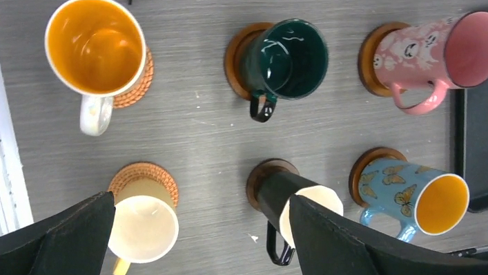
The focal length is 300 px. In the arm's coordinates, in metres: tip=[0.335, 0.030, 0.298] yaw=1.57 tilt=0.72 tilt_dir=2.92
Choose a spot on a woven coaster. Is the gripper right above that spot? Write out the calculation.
Woven coaster: at (139, 170)
Where the gripper would land: (165, 137)
Offset right in the picture ≈ -0.038 m
Offset up in the picture ≈ -0.044 m
Picture right, in the arm's axes = (cos(yaw), sin(yaw)) = (cos(1.57), sin(1.57)) = (0.001, 1.000)
Picture up, in the arm's axes = (-sin(yaw), cos(yaw)) = (-1.000, 0.001)
Move = offset right × picture right + offset up × picture up = -0.038 × (0.001, 1.000) + (-0.044) × (-1.000, 0.001) = (0.044, -0.038) m
New position = tip + move = (0.335, 0.030) + (0.044, -0.038) = (0.379, -0.008) m
Distance to move = √(0.044² + (-0.038)²) = 0.058 m
Lined up (within 0.02 m)? 0.058 ≥ 0.02, so no
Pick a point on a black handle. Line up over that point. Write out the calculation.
Black handle: at (261, 97)
Where the gripper would land: (165, 137)
Offset right in the picture ≈ 0.114 m
Offset up in the picture ≈ 0.055 m
Picture right, in the arm's axes = (cos(yaw), sin(yaw)) = (cos(1.57), sin(1.57)) = (0.001, 1.000)
Picture up, in the arm's axes = (-sin(yaw), cos(yaw)) = (-1.000, 0.001)
Move = offset right × picture right + offset up × picture up = 0.114 × (0.001, 1.000) + 0.055 × (-1.000, 0.001) = (-0.055, 0.114) m
New position = tip + move = (0.335, 0.030) + (-0.055, 0.114) = (0.280, 0.144) m
Distance to move = √((-0.055)² + 0.114²) = 0.127 m
Lined up before moving (within 0.02 m)? 0.127 ≥ 0.02, so no
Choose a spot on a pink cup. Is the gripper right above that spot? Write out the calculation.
Pink cup: at (438, 54)
Where the gripper would land: (165, 137)
Offset right in the picture ≈ 0.308 m
Offset up in the picture ≈ 0.103 m
Picture right, in the arm's axes = (cos(yaw), sin(yaw)) = (cos(1.57), sin(1.57)) = (0.001, 1.000)
Picture up, in the arm's axes = (-sin(yaw), cos(yaw)) = (-1.000, 0.001)
Move = offset right × picture right + offset up × picture up = 0.308 × (0.001, 1.000) + 0.103 × (-1.000, 0.001) = (-0.103, 0.308) m
New position = tip + move = (0.335, 0.030) + (-0.103, 0.308) = (0.232, 0.338) m
Distance to move = √((-0.103)² + 0.308²) = 0.325 m
Lined up (within 0.02 m)? 0.325 ≥ 0.02, so no
